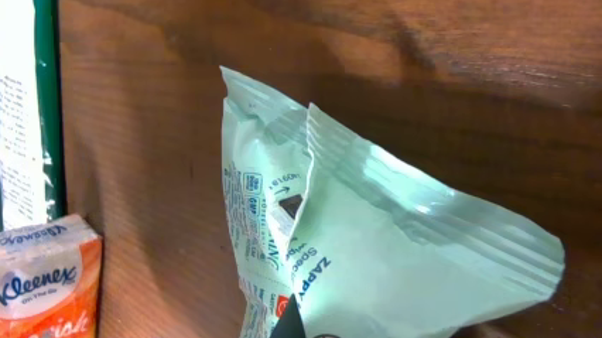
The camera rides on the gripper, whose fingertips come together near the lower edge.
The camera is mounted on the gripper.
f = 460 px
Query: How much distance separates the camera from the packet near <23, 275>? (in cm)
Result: 18.1cm
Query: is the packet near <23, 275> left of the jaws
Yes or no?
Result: Yes
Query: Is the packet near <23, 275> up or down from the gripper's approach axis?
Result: Down
